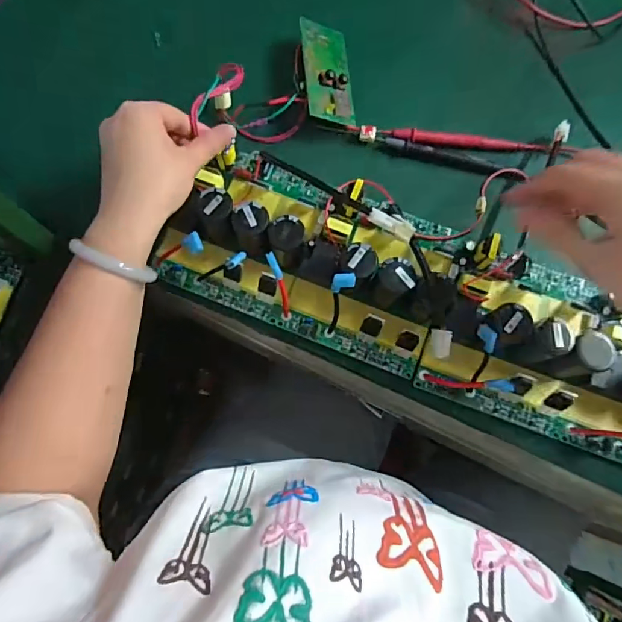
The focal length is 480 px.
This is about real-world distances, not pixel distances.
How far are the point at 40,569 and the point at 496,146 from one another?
18.48 inches

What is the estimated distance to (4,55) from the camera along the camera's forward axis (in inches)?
17.52

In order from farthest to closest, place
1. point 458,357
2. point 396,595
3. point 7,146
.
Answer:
point 7,146
point 458,357
point 396,595

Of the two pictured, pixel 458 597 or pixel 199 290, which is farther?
pixel 199 290

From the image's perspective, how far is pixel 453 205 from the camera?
0.451 metres

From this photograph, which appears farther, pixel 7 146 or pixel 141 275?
pixel 7 146

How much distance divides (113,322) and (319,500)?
0.181 meters

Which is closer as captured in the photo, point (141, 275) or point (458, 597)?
point (458, 597)

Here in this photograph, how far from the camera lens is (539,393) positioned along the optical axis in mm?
402

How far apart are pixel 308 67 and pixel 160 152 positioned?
0.179 metres

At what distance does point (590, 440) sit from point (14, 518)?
40.4cm

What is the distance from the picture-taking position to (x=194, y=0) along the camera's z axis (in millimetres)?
480

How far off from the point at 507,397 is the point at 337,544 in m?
0.214

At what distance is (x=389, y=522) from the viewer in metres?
0.275

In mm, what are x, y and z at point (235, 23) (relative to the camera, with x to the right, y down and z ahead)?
(-80, -302, 490)

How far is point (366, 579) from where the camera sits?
0.805 feet

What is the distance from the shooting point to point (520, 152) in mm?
453

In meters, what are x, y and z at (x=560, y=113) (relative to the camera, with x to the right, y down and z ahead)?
(0.240, -0.192, 0.468)

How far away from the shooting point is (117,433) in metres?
0.356

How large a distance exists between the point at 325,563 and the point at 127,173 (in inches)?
10.93

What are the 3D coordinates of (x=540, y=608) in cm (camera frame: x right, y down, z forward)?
(12.2, 15.8, 26.3)

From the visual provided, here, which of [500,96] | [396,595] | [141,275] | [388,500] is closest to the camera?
[396,595]

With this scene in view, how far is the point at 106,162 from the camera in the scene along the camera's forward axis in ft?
1.122
